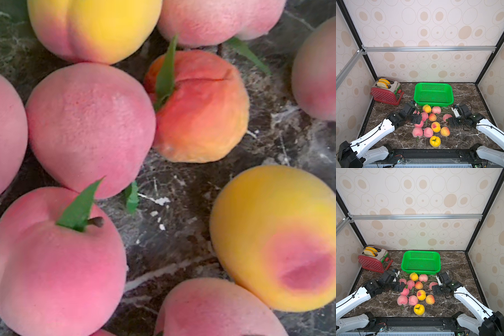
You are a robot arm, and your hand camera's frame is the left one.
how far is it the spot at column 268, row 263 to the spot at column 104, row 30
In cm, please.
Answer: The Euclidean distance from the spot at column 268, row 263 to the spot at column 104, row 30 measures 15.4 centimeters.
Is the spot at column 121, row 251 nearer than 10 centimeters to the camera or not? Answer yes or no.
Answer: no
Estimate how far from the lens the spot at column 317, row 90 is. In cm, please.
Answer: Along the camera's viewing axis, the spot at column 317, row 90 is 31.6 centimeters out.
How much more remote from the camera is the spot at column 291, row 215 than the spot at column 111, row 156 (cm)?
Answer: The camera's distance to the spot at column 291, row 215 is greater than its distance to the spot at column 111, row 156 by 3.8 centimeters.
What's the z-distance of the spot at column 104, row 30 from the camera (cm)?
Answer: In camera coordinates, the spot at column 104, row 30 has a depth of 21.2 centimeters.
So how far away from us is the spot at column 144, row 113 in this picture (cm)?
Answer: The camera sees the spot at column 144, row 113 at a depth of 21.5 centimeters.
